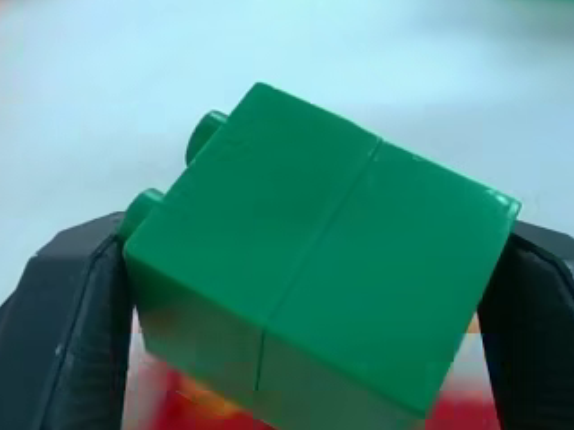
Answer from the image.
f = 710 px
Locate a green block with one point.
(316, 273)
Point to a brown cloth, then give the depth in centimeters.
I can't see the brown cloth here.
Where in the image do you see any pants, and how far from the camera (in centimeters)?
I'd need a view that shows the pants, and this one doesn't.
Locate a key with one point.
I can't find the key in this picture.
